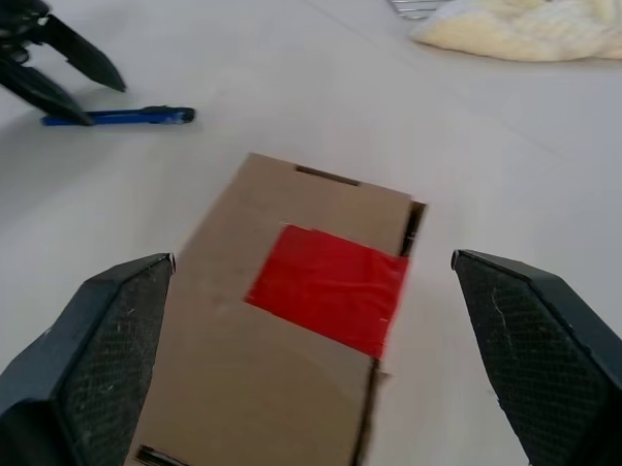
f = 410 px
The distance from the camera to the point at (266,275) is 165 mm.
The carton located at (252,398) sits 133 mm from the camera.
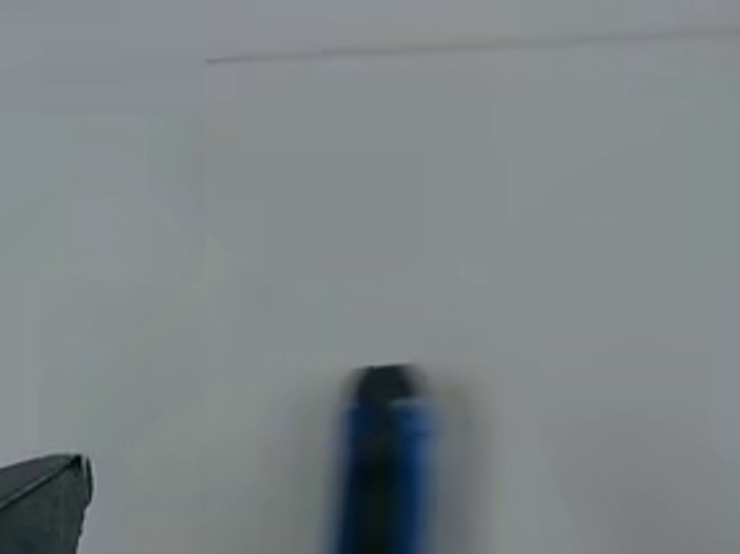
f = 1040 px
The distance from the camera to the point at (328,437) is 185 mm.
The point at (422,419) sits 183 mm from the camera.
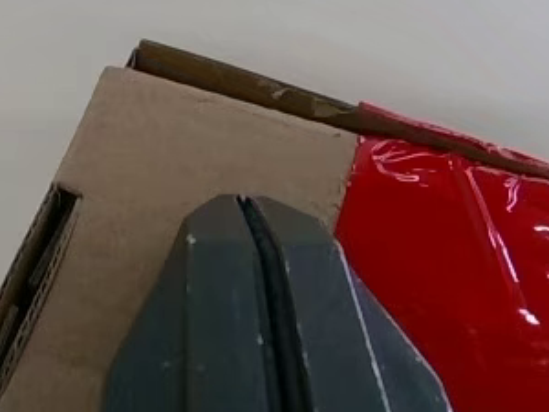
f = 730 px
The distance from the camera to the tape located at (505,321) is 101 mm.
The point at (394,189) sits 109 mm from the camera.
